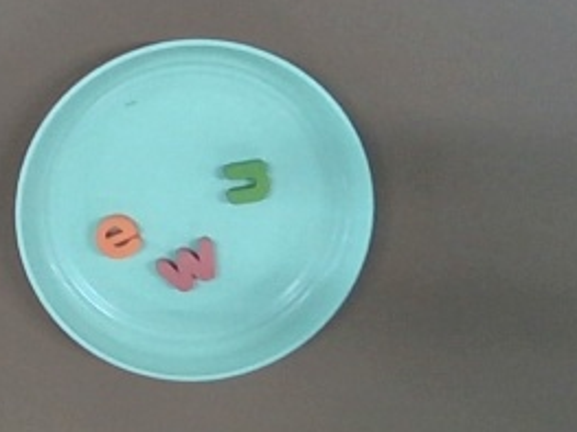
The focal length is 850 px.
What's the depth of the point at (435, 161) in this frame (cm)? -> around 50.9 cm
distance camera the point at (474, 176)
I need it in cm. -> around 51.6 cm
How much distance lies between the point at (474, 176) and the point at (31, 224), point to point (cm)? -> around 25.6 cm
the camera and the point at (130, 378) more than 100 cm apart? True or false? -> false
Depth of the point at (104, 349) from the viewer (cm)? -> around 48.8 cm
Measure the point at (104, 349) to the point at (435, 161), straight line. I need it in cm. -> around 22.0 cm
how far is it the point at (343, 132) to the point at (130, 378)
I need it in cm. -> around 19.8 cm
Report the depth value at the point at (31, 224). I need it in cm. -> around 45.8 cm
